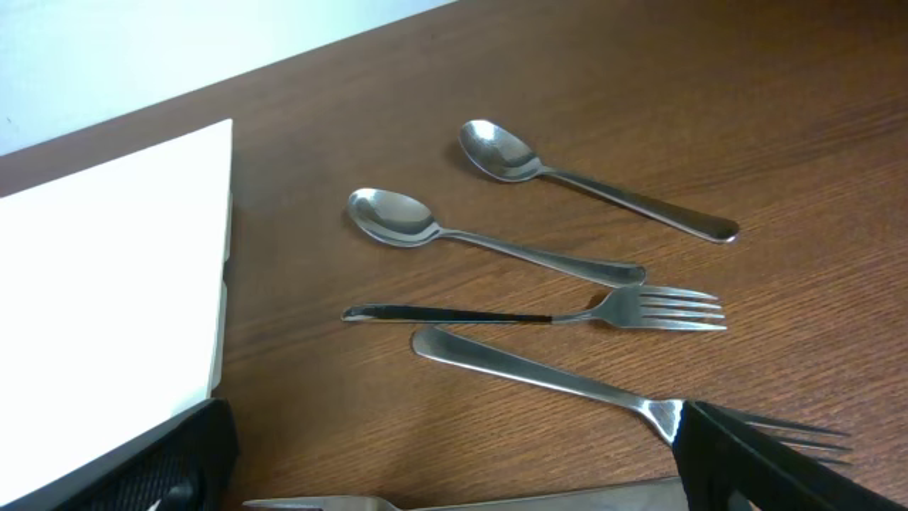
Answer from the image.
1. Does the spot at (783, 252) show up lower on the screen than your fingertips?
No.
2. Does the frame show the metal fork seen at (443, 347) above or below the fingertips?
Above.
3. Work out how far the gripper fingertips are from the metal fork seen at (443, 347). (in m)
About 0.154 meters.
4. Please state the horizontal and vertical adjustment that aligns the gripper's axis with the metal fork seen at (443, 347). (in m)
0.004 meters left; 0.078 meters down.
